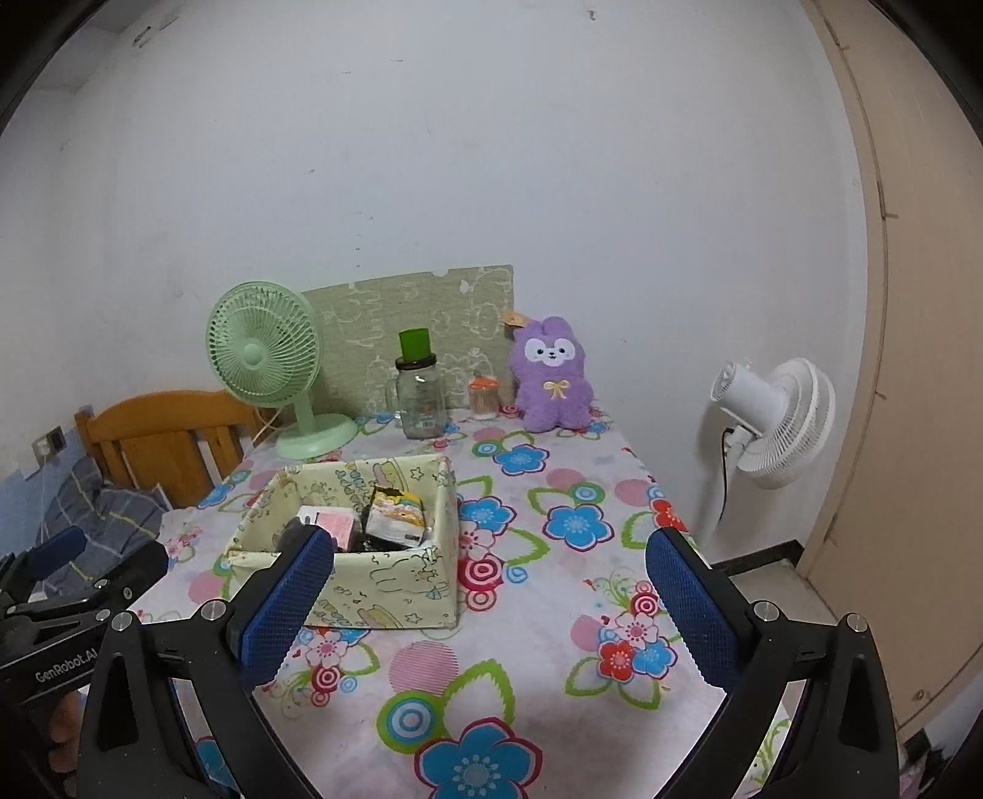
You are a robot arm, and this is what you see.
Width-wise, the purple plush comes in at 4.6 in.
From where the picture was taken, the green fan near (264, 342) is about 19.8 in away.
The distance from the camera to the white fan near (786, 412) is 22.9 in.
